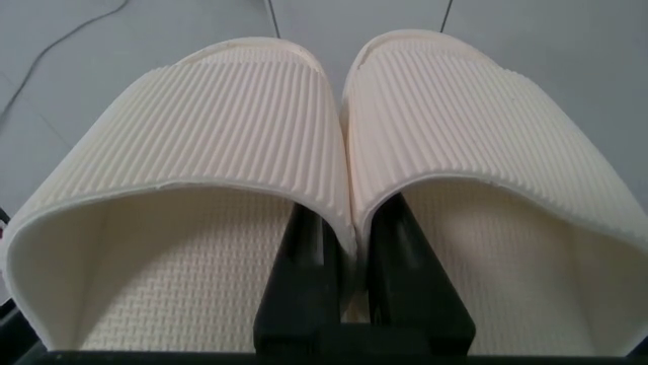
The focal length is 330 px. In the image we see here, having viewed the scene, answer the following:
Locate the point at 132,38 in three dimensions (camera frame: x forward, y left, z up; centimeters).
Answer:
(98.8, 56.9, 43.3)

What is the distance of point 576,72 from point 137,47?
42.46 inches

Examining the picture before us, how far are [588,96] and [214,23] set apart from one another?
3.172 feet

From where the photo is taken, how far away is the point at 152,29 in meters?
0.990

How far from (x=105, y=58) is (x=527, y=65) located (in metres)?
1.098

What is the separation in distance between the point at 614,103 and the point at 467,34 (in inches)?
5.23

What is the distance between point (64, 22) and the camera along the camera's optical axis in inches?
41.41

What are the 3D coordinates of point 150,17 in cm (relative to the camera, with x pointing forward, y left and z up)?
(100.8, 52.5, 50.4)

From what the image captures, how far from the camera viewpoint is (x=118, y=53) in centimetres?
97.2

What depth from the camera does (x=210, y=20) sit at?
3.198 feet

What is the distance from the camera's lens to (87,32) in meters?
1.017

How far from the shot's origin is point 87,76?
964mm

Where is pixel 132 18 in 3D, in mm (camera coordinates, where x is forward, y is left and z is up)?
(1017, 586, 506)

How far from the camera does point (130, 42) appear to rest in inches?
38.67

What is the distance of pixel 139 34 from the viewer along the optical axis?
98.8cm

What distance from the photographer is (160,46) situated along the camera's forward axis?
0.964 metres
